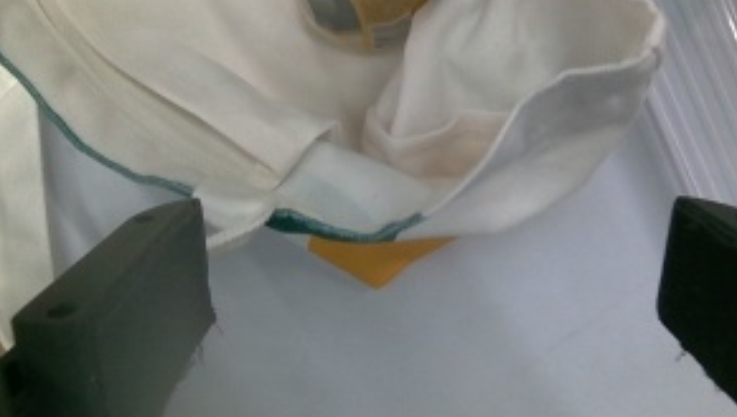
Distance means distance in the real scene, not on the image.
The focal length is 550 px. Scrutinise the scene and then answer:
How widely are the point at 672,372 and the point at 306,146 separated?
0.643ft

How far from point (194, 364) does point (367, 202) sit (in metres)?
0.13

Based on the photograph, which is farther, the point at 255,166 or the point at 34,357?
the point at 255,166

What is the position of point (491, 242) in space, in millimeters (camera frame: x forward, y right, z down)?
(245, 55, 15)

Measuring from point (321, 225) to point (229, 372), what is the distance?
0.14 meters

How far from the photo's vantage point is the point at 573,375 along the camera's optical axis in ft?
0.82

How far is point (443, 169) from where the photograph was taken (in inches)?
8.12

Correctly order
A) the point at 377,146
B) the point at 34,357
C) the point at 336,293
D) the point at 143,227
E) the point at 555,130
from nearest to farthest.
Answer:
the point at 34,357 < the point at 143,227 < the point at 555,130 < the point at 377,146 < the point at 336,293

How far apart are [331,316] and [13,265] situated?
0.433 ft

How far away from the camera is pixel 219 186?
15.2 centimetres

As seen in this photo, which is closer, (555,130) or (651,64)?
(651,64)

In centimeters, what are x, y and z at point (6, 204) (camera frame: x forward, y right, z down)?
(22.9, -14.8, -0.2)

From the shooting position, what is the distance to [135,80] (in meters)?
0.19

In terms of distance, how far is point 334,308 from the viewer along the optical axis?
0.25 metres

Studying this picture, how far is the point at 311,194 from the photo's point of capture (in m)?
0.18

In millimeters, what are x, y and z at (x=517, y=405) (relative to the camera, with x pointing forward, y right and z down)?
(255, 69, 90)

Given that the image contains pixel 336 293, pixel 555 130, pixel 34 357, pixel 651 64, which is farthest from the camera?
pixel 336 293

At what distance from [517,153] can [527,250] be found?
88 millimetres

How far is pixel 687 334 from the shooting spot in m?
0.09

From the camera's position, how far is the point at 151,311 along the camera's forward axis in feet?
0.26

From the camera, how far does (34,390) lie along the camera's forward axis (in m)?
0.07

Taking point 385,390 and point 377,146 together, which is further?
point 385,390
